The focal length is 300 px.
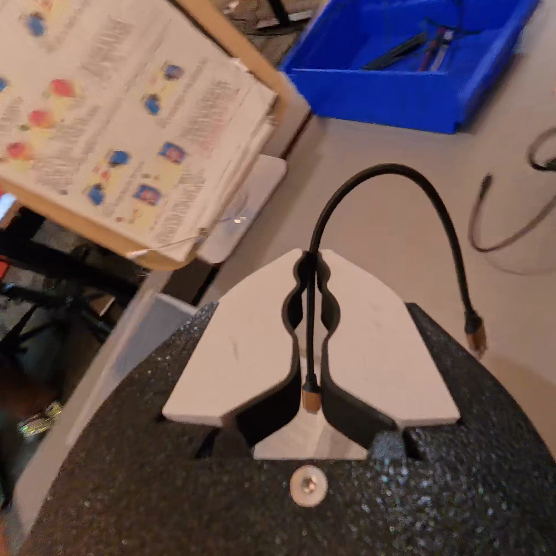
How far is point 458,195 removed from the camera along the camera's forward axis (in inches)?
13.88

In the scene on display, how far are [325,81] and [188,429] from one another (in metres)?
0.512

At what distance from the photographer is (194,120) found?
0.419 metres

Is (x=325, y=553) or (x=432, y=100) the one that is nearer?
(x=325, y=553)

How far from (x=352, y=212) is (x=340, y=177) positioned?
0.245ft

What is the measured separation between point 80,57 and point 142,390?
454 millimetres

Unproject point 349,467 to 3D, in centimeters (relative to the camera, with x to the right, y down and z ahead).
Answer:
(1.3, 3.2, 5.0)

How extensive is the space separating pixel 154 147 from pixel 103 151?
0.057m

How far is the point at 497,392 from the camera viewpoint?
63mm

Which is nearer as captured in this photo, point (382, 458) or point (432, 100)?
point (382, 458)

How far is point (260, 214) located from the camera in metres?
0.538

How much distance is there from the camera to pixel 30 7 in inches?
14.16

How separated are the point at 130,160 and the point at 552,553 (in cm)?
46.0

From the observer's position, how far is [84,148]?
0.383 m

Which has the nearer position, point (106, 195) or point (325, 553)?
point (325, 553)

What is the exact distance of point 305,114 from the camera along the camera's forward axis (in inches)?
22.75

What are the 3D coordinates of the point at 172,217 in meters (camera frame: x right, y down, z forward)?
(-0.134, -0.081, 0.418)

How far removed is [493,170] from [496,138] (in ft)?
0.160

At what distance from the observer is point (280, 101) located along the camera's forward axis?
0.463 metres

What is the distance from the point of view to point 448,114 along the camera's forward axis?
1.170ft

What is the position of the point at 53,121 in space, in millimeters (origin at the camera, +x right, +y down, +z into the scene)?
(-248, -177, 373)
